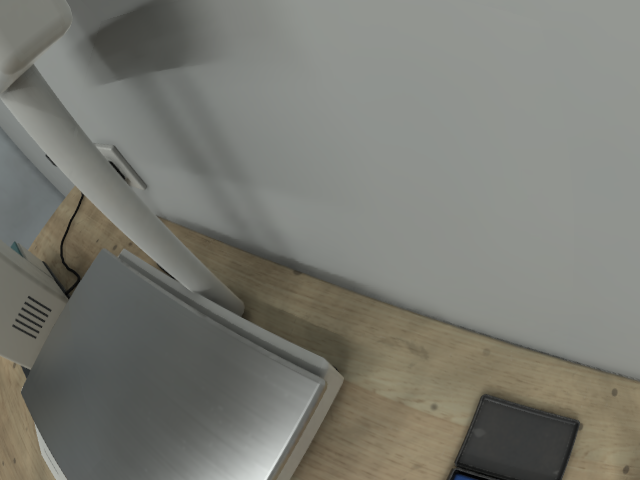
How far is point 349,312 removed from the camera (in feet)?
1.095

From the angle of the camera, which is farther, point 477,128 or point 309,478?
point 309,478

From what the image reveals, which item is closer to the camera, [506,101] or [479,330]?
[506,101]

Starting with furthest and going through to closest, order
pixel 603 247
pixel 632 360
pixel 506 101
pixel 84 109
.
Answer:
pixel 84 109 > pixel 632 360 > pixel 603 247 > pixel 506 101

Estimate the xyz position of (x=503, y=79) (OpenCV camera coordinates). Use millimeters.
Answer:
(68, -60, 97)

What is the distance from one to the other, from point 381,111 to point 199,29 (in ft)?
0.355

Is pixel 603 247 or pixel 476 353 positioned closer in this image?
pixel 603 247

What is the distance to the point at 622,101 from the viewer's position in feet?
0.236

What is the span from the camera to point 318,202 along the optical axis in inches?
9.29

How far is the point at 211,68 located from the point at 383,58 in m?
0.105

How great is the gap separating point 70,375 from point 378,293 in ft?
1.116

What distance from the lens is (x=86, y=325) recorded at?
27.5 cm

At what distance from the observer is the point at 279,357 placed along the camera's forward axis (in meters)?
0.219

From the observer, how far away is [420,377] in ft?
0.910

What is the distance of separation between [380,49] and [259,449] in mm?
234

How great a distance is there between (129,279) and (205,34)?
0.834 ft

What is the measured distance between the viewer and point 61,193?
1.332 m

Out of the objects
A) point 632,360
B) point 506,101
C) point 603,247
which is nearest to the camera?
point 506,101

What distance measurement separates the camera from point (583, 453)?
0.602ft

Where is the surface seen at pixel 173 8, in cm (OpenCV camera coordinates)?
(-8.0, -12.7, 13.2)

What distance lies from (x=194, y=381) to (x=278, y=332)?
132 mm

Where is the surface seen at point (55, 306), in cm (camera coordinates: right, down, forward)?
(-42.3, 10.6, 38.9)

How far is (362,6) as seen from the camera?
100 mm
